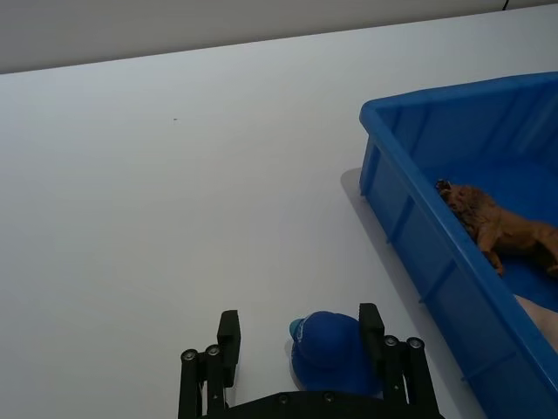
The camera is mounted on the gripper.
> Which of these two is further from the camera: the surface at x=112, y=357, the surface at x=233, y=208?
the surface at x=233, y=208
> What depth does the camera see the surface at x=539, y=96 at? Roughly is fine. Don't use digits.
two hundred fifty-seven millimetres
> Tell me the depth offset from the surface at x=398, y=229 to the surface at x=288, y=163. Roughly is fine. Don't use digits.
sixty-eight millimetres
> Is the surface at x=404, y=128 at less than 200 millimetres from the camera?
no
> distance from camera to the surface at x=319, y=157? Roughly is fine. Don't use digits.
two hundred ninety-eight millimetres
